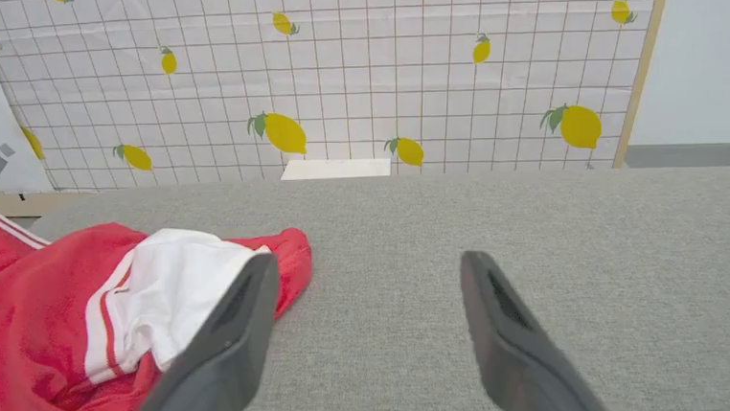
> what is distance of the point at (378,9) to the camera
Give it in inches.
33.0 inches
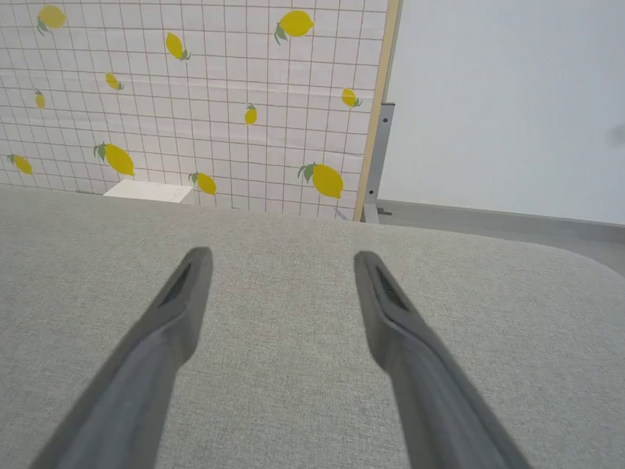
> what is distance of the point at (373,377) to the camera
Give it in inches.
10.1 inches
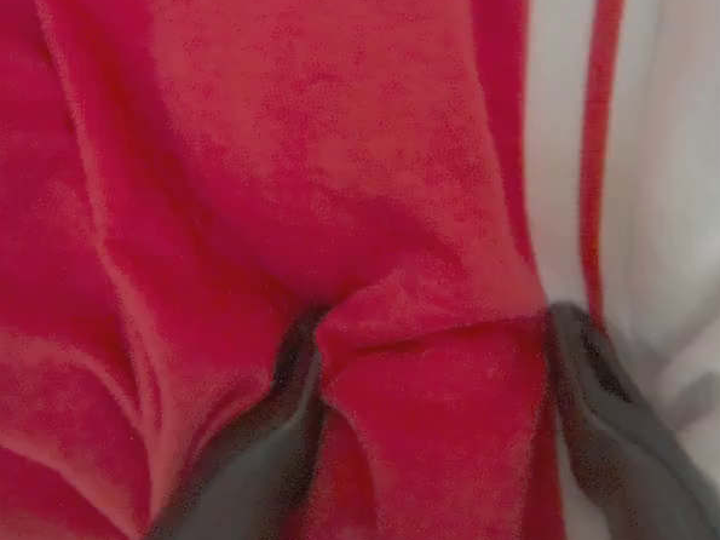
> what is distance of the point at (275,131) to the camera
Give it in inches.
3.8 inches
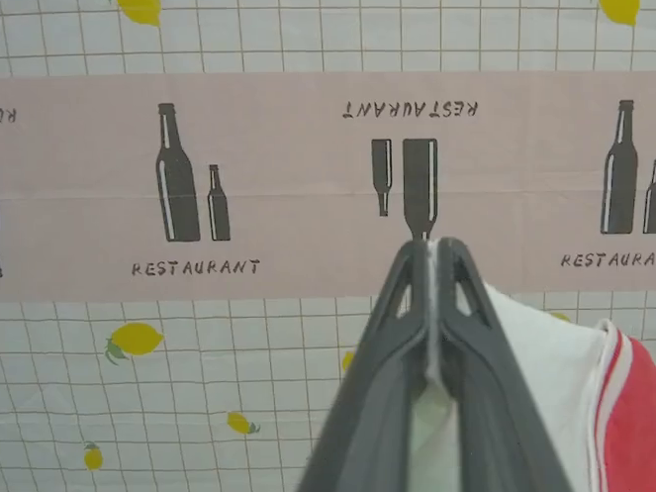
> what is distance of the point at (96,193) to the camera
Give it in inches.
26.9 inches
